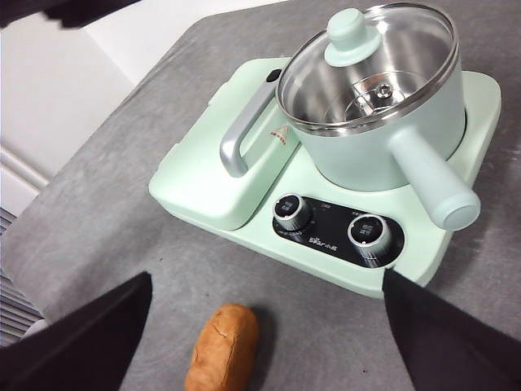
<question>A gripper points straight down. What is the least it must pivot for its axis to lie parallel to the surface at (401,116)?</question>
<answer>14°.</answer>
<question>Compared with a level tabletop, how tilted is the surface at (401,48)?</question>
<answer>23°.</answer>
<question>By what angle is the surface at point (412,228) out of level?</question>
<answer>1°.</answer>
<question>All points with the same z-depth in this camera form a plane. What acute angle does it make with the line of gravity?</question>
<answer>43°.</answer>
